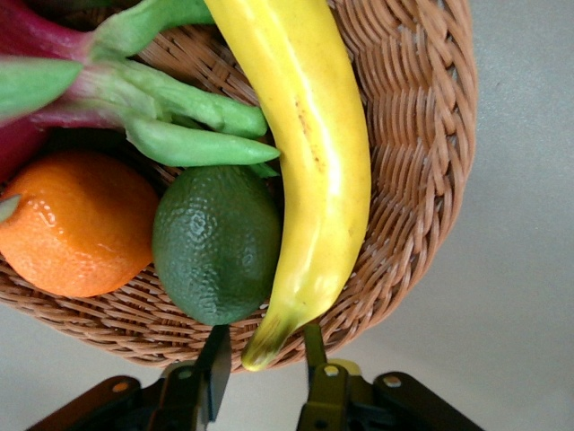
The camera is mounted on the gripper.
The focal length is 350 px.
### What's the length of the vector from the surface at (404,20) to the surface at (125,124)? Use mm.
111 mm

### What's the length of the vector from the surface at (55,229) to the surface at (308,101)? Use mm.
116 mm

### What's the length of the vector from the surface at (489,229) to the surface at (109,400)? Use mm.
214 mm

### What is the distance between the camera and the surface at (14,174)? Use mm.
161 mm

